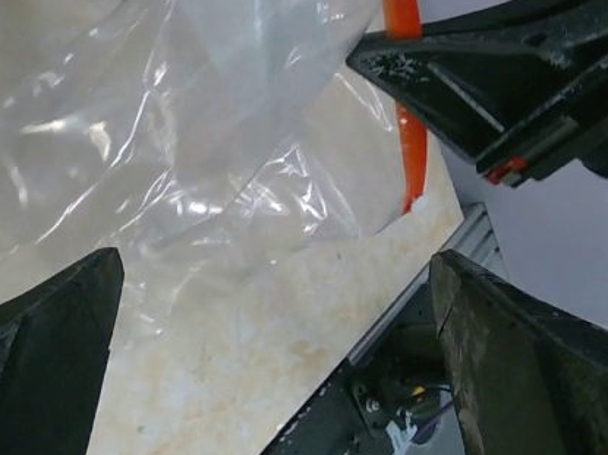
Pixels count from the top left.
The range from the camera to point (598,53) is 23.1 centimetres.
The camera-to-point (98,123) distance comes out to 38.5 centimetres.
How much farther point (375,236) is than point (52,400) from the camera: 52.3 centimetres.
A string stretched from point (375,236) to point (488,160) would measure 35.7 centimetres.
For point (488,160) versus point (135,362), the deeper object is point (135,362).
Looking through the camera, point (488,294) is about 11.4 centimetres away.
